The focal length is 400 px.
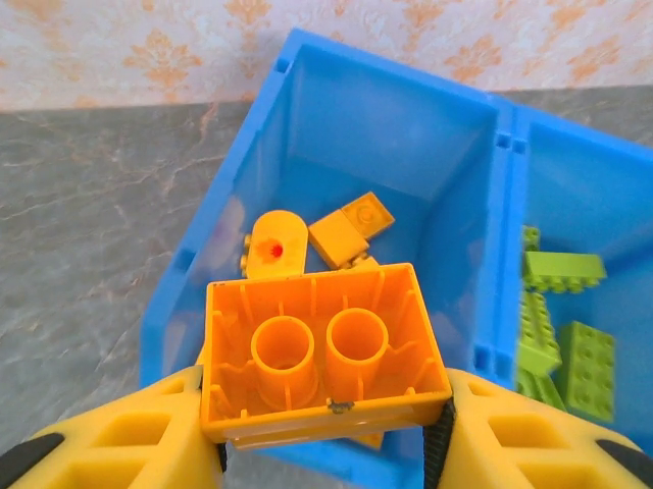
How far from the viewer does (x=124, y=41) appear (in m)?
0.304

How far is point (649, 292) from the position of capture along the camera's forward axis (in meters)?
0.280

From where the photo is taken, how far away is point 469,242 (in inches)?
8.95

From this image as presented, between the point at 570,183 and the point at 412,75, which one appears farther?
the point at 570,183

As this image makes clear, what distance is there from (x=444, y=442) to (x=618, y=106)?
52.3 cm

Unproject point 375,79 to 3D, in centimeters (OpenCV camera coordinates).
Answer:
(3.5, -10.8, 25.9)

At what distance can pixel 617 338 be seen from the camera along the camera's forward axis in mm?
293

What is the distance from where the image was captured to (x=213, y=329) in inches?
3.38

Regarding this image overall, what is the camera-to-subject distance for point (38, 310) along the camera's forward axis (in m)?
0.266

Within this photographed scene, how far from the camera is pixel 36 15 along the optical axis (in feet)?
0.908

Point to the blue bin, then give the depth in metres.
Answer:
(169, 306), 0.171 metres

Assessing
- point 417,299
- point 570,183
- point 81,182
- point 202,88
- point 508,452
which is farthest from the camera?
point 202,88

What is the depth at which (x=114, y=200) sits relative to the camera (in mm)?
307

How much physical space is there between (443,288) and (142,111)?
0.950 ft

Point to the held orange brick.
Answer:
(323,352)

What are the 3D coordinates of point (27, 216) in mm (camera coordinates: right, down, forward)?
(-216, -21, 291)

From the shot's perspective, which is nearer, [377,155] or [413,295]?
[413,295]

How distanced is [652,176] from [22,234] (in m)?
0.436

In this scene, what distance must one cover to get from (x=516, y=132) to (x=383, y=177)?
115mm
